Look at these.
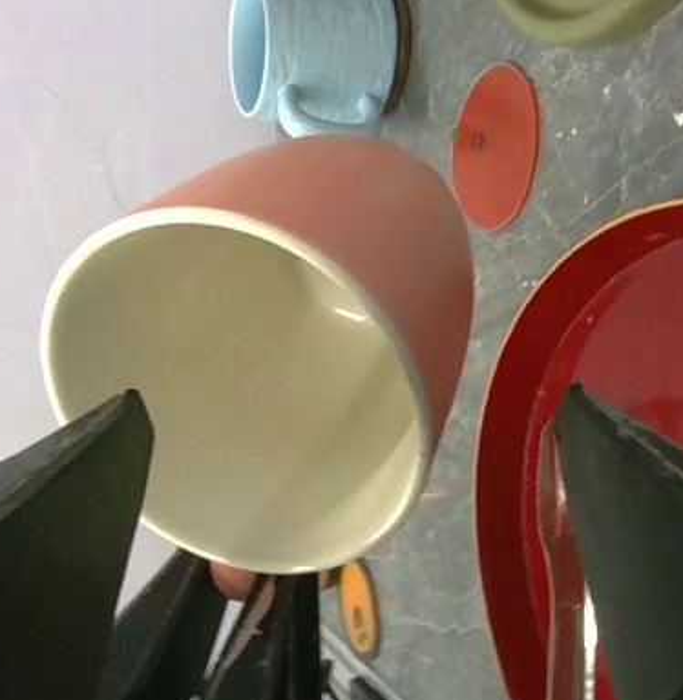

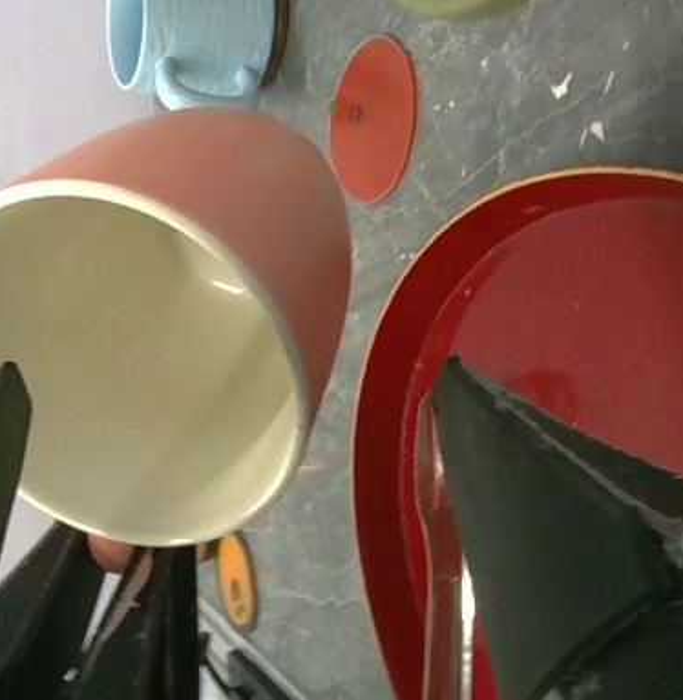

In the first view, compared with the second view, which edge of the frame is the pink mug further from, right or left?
Left
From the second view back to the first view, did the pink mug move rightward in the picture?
Yes
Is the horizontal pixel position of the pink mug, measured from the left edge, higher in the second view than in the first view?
No
